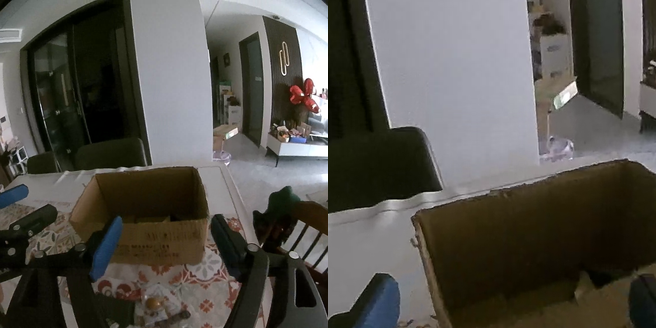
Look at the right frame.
What is the distance between the camera and the open cardboard box @ (565, 284)?
a) 1.3 feet
b) 2.5 feet
a)
So how far away from us is the point at (579, 132) in this picture?
a) 14.0 feet
b) 8.9 feet
b)
I want to know how far the point at (597, 88) is from the camera.
a) 10.7 feet
b) 6.0 feet
a)
Compute the depth of the point at (628, 93) in camera coordinates.
a) 27.7 feet
b) 8.7 feet
c) 15.5 feet
b)
Work out how far the point at (606, 128) is from the camera's viewpoint.
a) 4.3 feet
b) 8.9 feet
b)
Work out how far the point at (615, 191) is from the camera's viewpoint.
a) 1.2 feet
b) 2.3 feet
c) 0.7 feet
a)
What's the depth of the point at (591, 130) in this frame?
a) 5.1 feet
b) 8.9 feet
b)
